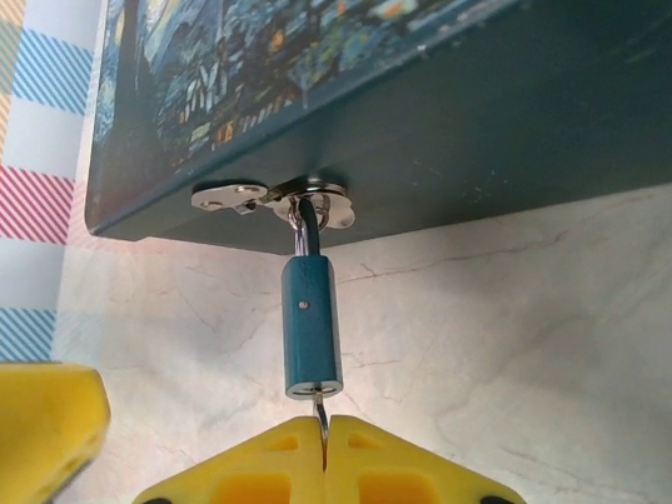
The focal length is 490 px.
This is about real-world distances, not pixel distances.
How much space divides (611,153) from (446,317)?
6.4 cm

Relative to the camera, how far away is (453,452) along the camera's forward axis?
0.129 metres

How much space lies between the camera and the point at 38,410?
0.139m

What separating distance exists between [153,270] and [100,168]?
7.17 inches

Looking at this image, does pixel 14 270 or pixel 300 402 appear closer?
pixel 300 402

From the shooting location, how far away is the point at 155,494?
64mm

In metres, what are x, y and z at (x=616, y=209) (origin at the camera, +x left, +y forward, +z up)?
(-0.059, 0.106, 0.009)

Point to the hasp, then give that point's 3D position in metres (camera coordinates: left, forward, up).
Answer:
[278, 198], at (0.012, 0.105, 0.012)

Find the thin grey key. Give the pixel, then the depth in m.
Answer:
[319, 410], 0.094 m

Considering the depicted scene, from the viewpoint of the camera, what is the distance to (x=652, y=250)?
100 mm

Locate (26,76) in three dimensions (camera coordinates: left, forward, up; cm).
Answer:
(38.8, 59.9, 22.0)

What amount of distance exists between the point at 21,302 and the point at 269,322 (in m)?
0.543

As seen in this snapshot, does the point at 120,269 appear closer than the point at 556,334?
No

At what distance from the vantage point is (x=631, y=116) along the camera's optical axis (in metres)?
0.073

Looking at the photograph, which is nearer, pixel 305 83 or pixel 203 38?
pixel 305 83

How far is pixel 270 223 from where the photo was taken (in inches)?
5.45

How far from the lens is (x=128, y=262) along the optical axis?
37.0 centimetres

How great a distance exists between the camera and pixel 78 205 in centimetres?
54.7

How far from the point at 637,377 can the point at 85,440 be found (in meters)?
0.143

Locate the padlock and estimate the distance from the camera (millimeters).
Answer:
[312, 324], 89 millimeters
